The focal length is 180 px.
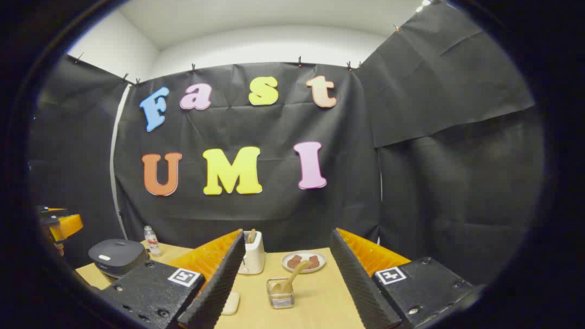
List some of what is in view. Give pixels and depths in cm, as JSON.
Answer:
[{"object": "holder", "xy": [280, 293], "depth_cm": 36.0}]

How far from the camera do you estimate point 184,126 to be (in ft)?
3.076

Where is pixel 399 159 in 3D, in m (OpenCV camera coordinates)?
(0.590, -0.030, 0.818)

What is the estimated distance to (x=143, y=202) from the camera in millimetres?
781

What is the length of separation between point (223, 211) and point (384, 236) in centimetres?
99.9

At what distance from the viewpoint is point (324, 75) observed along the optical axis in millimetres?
1124

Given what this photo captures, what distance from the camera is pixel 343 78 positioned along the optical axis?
1.122 m

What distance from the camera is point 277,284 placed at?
15.72 inches

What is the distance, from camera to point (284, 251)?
35.64 inches

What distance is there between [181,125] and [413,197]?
144.6 centimetres

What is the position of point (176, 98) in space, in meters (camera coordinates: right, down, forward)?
(-0.827, -0.547, 0.945)

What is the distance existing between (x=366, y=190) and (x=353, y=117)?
54.4 cm

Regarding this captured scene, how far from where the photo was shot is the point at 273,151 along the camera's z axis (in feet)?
3.328

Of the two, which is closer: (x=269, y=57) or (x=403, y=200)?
(x=403, y=200)

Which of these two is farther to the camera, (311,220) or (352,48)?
(352,48)

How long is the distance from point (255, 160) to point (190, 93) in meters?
0.743

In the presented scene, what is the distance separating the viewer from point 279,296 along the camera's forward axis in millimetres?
348
